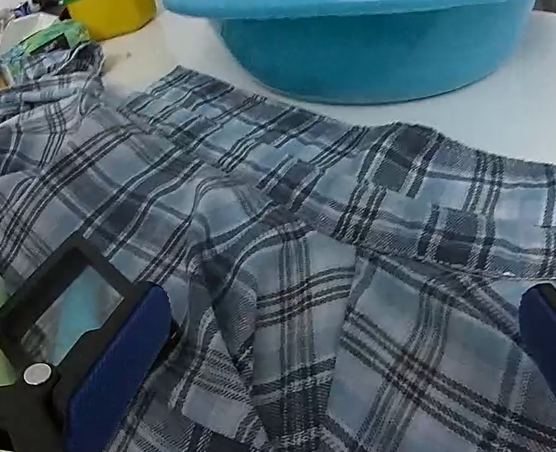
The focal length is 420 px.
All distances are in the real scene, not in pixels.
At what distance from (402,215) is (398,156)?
0.04m

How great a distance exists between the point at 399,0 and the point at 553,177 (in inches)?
4.96

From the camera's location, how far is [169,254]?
0.22 m

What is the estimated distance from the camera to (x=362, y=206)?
209mm

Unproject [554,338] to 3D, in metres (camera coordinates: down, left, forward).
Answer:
(0.029, -0.062, 0.078)

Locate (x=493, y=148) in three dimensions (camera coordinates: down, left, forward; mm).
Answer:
(-44, -130, 224)

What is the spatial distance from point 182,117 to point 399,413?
0.26 metres

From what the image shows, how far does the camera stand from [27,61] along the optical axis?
0.44 metres

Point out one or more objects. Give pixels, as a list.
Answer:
- black-framed clear box (67, 309)

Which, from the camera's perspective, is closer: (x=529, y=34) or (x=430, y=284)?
(x=430, y=284)

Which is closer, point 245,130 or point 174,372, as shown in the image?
point 174,372

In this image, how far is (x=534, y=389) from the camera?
0.405ft

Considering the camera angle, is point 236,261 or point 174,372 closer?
point 174,372

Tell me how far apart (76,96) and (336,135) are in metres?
0.24

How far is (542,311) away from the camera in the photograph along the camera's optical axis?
85mm

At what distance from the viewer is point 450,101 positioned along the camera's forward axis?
0.26 metres

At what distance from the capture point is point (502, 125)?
237 millimetres

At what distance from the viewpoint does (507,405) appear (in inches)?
4.89
